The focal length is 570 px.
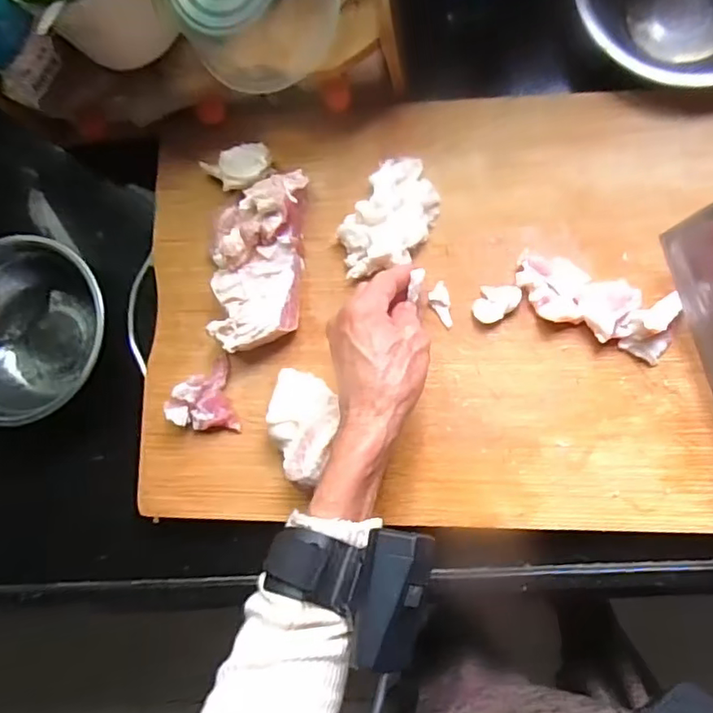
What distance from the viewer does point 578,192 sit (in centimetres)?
42.6

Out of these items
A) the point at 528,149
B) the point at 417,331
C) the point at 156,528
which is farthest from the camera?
the point at 156,528

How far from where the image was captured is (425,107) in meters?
0.470

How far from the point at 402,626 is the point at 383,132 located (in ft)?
1.224

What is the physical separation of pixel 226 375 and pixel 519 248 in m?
0.250

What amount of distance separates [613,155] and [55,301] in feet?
1.599

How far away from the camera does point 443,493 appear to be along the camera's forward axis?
42.1 centimetres

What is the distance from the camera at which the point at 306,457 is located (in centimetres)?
40.6

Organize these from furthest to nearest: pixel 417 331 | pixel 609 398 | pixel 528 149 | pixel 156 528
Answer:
pixel 156 528 → pixel 528 149 → pixel 609 398 → pixel 417 331

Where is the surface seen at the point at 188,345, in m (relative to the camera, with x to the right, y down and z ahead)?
(-0.133, -0.008, 0.489)

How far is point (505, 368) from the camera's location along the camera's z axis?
16.67 inches

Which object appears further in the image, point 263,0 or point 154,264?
point 154,264

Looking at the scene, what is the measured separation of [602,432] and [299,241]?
0.892 ft

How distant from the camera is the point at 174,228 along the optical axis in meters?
0.500

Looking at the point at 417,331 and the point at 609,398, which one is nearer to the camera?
the point at 417,331

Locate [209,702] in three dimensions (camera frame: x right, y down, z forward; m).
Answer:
(-0.074, 0.177, 0.298)

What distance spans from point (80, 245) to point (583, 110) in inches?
40.24

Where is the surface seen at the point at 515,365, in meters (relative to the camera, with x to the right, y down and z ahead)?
(0.120, 0.007, 0.422)

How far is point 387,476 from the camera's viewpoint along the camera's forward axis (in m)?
0.431

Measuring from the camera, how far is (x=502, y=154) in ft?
1.463

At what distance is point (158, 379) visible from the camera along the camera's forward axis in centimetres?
49.2

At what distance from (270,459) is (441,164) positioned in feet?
0.878
